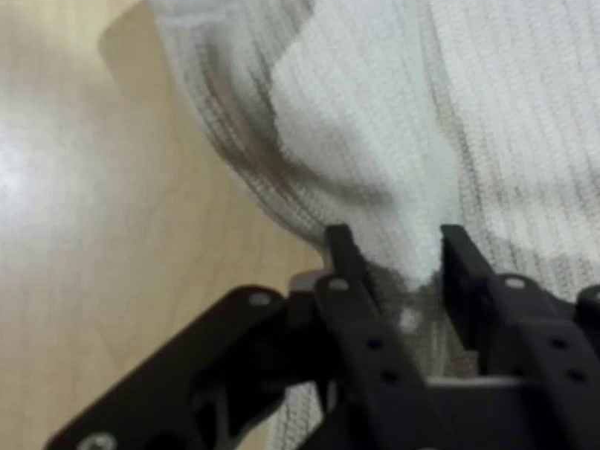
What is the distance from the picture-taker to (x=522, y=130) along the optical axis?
6.65 inches

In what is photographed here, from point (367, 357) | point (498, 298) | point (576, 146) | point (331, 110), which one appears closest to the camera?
point (367, 357)

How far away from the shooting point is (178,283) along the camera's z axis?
194 millimetres

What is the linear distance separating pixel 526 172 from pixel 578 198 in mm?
18

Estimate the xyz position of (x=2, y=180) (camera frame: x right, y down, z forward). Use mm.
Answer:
(-106, -16, 195)

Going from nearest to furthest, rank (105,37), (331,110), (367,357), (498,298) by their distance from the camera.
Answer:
1. (367,357)
2. (498,298)
3. (331,110)
4. (105,37)

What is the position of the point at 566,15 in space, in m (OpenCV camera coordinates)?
(0.085, -0.067, 0.171)

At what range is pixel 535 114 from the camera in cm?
17.0

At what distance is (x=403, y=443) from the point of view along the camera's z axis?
0.241ft

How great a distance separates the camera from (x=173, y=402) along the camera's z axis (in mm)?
89

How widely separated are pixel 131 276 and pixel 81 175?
0.040 meters

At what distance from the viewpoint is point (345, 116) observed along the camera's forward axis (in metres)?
0.146

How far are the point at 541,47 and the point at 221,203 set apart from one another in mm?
116

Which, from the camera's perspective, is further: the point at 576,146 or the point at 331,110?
the point at 576,146

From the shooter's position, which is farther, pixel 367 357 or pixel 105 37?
pixel 105 37

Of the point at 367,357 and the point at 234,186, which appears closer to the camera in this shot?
the point at 367,357

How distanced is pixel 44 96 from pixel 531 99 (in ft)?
0.540

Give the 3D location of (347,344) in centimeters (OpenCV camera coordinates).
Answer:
(0.8, 2.1, 9.5)

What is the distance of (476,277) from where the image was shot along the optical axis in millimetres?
129

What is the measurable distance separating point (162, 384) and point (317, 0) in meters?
0.109

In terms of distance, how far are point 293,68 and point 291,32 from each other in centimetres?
1.1

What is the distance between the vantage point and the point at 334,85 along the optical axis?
14.7 centimetres

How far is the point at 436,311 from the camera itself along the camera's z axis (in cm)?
15.0
